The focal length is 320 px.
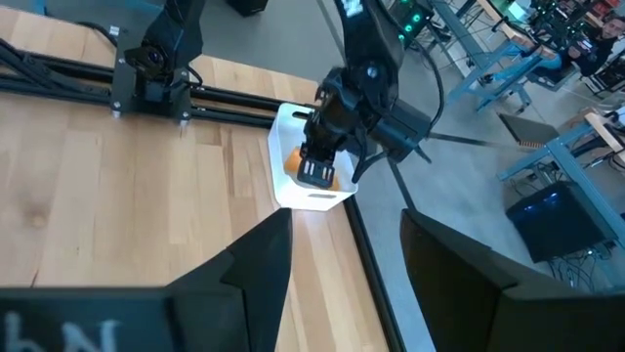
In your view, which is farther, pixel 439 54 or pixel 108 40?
pixel 439 54

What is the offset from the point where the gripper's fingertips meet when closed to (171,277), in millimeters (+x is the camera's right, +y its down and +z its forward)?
(-205, 126, 326)

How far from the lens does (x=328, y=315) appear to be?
511 mm

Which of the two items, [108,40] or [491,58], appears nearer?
[108,40]

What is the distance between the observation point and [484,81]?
345.7cm

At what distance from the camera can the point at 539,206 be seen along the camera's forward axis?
2470 millimetres

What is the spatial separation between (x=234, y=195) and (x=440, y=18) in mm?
3962

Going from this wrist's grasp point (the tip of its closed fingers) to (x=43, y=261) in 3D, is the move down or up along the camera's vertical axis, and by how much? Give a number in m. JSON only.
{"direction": "down", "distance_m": 0.089}

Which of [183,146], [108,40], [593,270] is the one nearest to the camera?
[183,146]

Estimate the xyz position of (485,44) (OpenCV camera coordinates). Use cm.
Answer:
(174.5, -128.4, 311.3)

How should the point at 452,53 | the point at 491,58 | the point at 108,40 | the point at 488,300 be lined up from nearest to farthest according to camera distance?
the point at 488,300, the point at 108,40, the point at 491,58, the point at 452,53

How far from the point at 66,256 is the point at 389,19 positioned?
0.496 metres

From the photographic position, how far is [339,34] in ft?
10.086

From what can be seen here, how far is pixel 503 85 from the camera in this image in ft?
11.161

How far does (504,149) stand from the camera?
3.379 meters

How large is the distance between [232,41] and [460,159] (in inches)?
84.54

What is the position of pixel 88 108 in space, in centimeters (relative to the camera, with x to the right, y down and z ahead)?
(-36.9, -10.8, 51.7)

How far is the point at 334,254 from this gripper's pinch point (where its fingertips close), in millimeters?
491

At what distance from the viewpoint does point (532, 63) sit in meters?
3.015

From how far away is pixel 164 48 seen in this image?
46.7cm

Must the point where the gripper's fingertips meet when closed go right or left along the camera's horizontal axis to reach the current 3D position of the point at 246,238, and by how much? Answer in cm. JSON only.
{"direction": "left", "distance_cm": 2.7}

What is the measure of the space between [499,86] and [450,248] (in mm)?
4192

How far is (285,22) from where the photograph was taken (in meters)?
2.756

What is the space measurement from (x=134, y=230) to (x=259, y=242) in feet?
1.453

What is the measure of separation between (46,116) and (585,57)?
4.066 metres

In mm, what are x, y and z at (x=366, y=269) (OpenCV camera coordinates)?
(104, 179, 589)

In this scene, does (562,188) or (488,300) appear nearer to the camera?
(488,300)
